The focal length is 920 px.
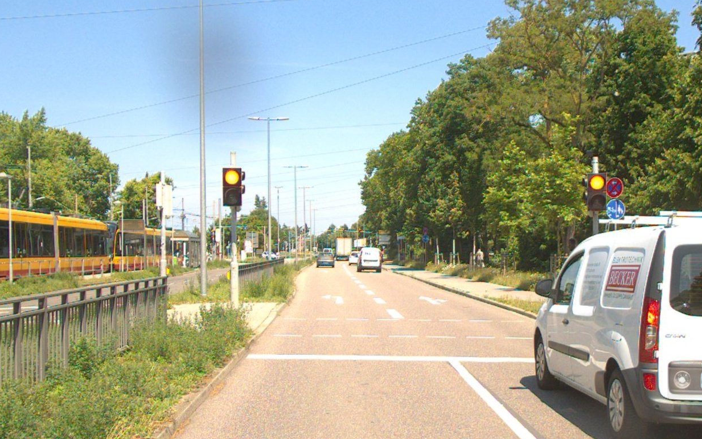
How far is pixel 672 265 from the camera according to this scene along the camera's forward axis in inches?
276

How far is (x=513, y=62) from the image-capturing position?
153 ft

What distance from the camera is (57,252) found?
4868 centimetres

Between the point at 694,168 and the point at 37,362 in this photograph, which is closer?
the point at 37,362

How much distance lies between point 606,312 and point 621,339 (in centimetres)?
53

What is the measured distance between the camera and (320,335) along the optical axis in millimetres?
16684

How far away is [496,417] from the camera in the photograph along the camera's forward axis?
337 inches

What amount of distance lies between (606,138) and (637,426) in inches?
1719

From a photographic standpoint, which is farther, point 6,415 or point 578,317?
point 578,317

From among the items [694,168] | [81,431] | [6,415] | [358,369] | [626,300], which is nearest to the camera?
[81,431]

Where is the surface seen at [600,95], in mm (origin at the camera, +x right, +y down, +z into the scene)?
(14147, -6675, 51916)

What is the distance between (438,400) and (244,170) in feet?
32.9

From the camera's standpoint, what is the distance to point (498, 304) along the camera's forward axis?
26273 millimetres

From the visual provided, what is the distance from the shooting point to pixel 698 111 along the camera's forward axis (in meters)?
40.2

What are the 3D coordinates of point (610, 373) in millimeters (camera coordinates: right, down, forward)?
(2223, 1259, 7765)

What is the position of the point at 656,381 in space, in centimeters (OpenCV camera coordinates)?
(235, 118, 695)

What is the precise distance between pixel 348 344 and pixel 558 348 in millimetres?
5775

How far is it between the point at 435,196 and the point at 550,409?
62.0 meters

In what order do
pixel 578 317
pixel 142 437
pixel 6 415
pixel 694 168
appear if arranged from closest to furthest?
pixel 6 415 < pixel 142 437 < pixel 578 317 < pixel 694 168

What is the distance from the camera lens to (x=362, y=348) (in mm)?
14520

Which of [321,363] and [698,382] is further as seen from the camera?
[321,363]

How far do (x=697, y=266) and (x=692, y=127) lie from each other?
35755 mm

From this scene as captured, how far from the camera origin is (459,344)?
15301 mm
